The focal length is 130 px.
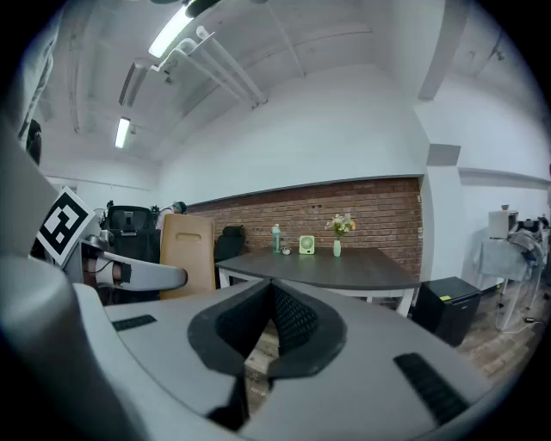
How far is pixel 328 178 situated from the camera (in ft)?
3.845

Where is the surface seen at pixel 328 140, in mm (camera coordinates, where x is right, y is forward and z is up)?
(548, 1168, 788)

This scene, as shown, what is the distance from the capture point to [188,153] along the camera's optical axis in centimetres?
236.6

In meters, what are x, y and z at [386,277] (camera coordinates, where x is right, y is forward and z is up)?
(0.543, 0.481, -0.293)

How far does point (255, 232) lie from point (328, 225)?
0.999 meters

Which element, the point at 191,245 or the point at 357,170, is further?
the point at 357,170

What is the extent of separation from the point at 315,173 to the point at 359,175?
1.373ft

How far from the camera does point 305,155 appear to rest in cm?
127.7

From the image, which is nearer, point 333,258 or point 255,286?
point 255,286

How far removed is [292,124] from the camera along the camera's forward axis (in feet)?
4.425

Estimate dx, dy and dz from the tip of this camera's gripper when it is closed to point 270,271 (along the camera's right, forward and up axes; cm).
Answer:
(-1.9, 63.1, -26.9)

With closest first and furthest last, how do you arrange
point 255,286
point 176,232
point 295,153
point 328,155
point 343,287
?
point 255,286, point 176,232, point 343,287, point 328,155, point 295,153

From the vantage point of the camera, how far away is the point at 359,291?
47.3cm

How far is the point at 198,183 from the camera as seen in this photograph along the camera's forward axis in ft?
6.863

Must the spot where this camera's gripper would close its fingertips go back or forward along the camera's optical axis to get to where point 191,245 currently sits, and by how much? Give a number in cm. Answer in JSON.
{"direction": "forward", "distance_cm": 7.0}

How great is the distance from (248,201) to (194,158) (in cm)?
165.5

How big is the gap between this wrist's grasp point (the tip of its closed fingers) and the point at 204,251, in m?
0.131

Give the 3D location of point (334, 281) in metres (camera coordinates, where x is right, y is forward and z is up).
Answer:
(0.285, 0.555, -0.306)

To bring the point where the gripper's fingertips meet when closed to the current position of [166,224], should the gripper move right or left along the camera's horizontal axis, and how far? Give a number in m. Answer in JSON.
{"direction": "left", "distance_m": 0.153}

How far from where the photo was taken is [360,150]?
103.1 centimetres

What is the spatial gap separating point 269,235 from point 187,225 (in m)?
1.421

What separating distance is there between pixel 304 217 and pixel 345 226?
55.8cm

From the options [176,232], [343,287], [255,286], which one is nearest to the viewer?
[255,286]

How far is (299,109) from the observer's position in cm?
131.2

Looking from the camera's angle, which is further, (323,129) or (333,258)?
(323,129)

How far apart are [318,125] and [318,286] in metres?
1.512

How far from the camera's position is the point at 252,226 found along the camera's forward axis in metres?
1.697
